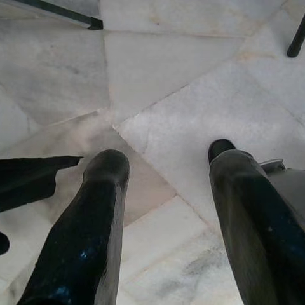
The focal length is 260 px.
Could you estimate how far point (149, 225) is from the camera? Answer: 630 millimetres
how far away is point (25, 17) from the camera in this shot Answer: 636 millimetres
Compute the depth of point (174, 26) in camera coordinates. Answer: 588 millimetres
